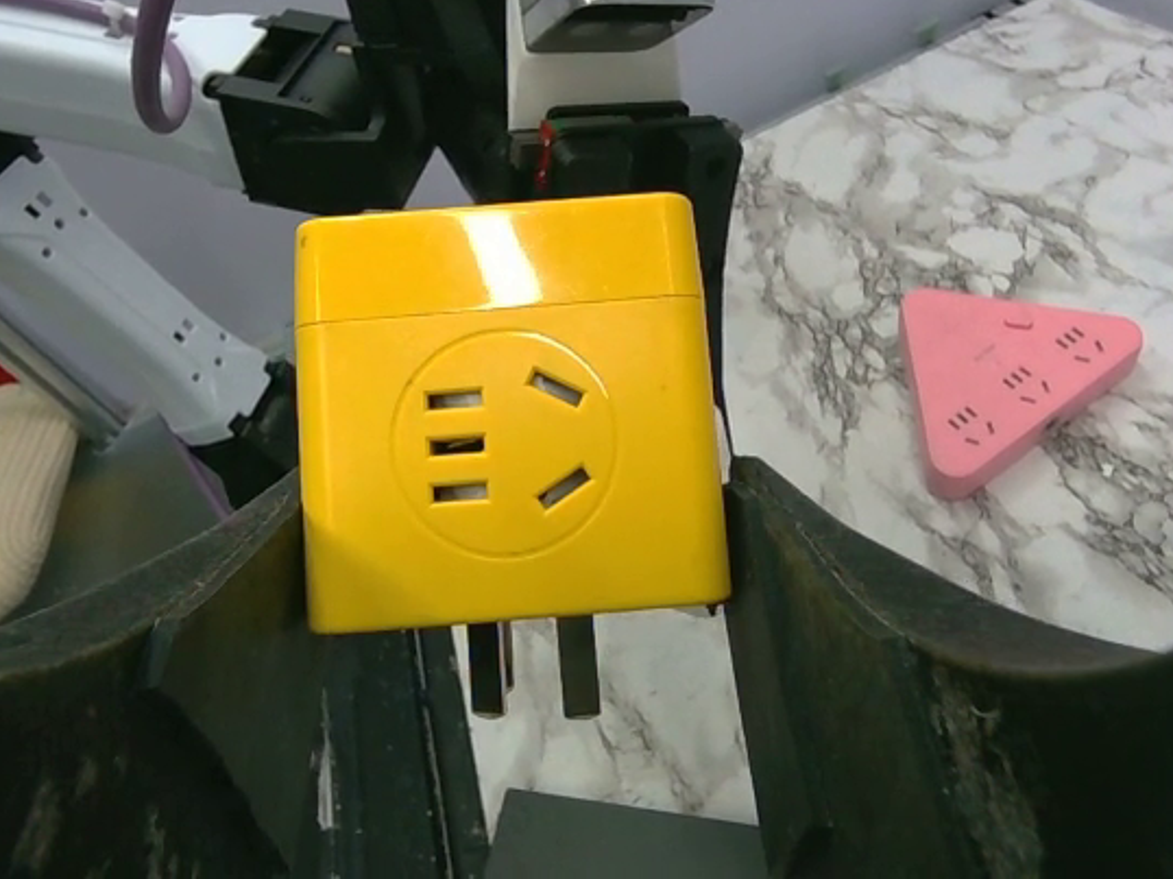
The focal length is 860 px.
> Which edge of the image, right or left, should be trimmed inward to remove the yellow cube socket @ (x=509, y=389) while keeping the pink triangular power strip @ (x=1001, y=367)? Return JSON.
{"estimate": "left"}
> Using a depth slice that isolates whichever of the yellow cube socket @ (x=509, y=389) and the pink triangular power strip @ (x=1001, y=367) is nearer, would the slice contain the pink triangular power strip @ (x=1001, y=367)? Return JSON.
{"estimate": "no"}
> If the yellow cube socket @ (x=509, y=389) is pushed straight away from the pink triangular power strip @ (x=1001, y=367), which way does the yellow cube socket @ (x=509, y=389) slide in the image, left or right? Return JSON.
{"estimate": "left"}
